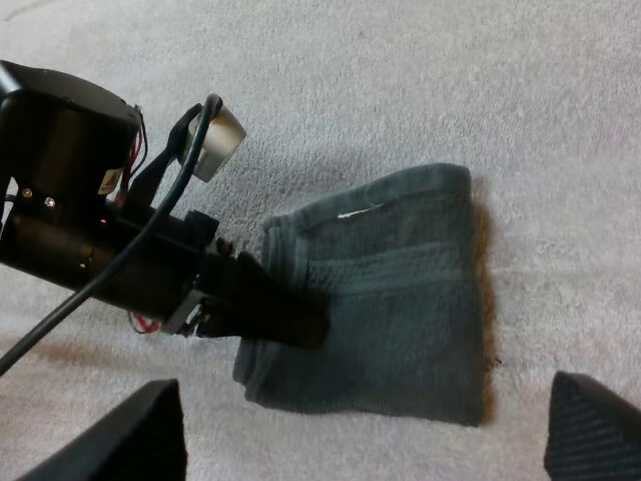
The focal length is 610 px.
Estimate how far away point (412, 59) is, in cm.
43.3
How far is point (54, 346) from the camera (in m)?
0.492
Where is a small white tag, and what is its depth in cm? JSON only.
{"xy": [110, 180], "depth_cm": 28.9}
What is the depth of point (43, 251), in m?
0.286
